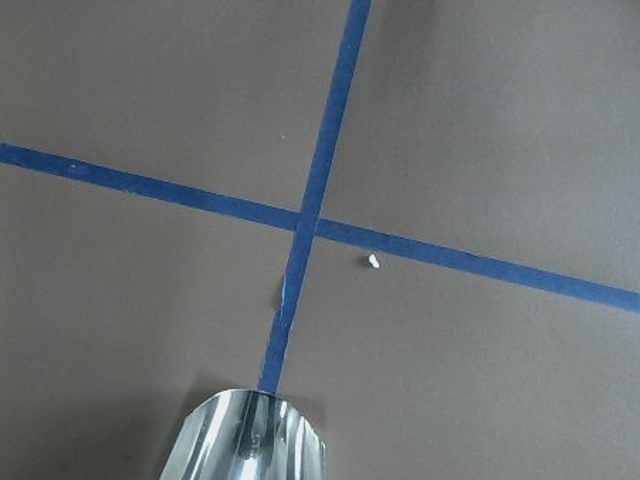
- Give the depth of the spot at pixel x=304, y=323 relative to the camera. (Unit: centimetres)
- Estimated at 34 centimetres.
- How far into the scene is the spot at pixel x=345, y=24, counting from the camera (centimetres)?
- The depth is 34 centimetres.
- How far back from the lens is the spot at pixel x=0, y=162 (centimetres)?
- The spot at pixel x=0, y=162 sits about 32 centimetres away.
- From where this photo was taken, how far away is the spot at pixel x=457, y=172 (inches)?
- 14 inches from the camera.
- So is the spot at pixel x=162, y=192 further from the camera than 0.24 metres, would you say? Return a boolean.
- True
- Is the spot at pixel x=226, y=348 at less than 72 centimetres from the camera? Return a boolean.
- True
